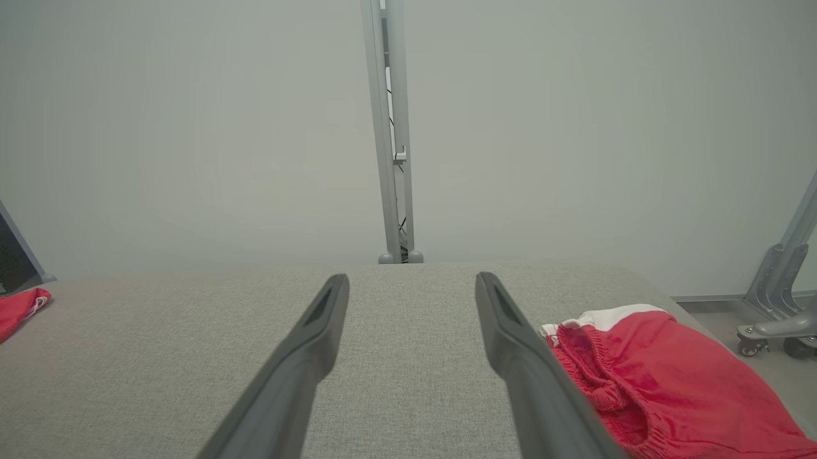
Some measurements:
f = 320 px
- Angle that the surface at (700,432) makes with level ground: 5 deg
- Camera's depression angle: 21 deg
